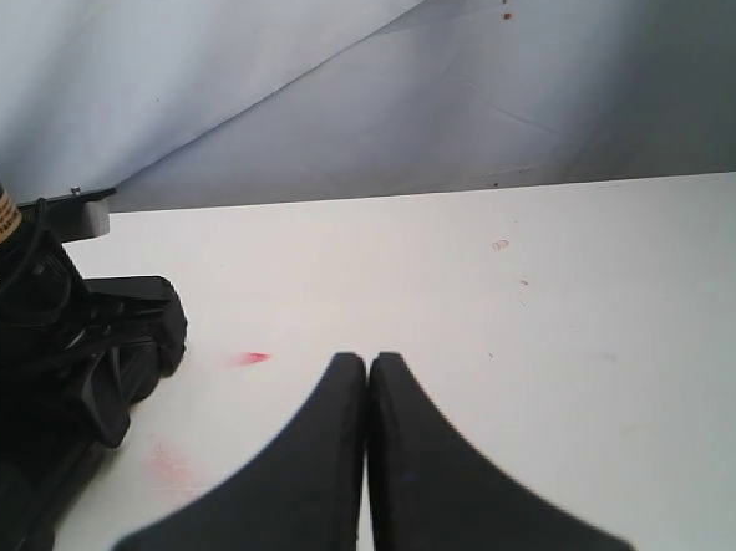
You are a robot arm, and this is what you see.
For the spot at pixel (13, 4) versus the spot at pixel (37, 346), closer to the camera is the spot at pixel (37, 346).
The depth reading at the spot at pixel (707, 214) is 22.9 inches.
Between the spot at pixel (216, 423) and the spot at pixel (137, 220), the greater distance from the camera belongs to the spot at pixel (137, 220).
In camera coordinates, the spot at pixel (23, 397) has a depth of 13.8 inches.
